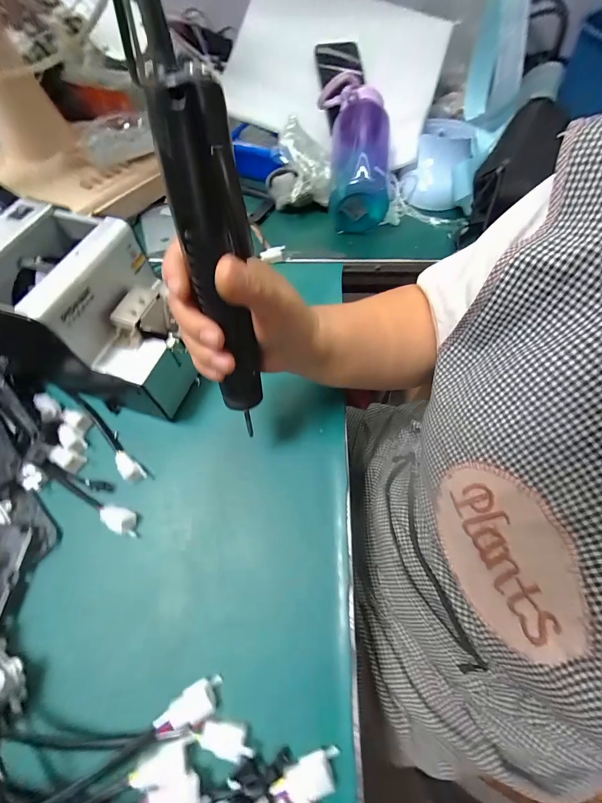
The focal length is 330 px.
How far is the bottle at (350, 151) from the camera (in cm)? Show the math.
Edge pixels: (349, 71), (365, 232)
Real size: about 24.0 cm
Size in the image = sqrt((365 - 349)^2 + (232 - 71)^2) = 162 px
Distance from the camera = focal length * real size / size in the image = 330 * 24.0 / 162 = 48.9 cm
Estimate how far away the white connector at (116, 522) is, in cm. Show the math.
Edge pixels: (99, 518), (138, 518)
Real size: about 3.6 cm
Size in the image = 138 - 99 = 39 px
Distance from the camera = focal length * real size / size in the image = 330 * 3.6 / 39 = 30.5 cm
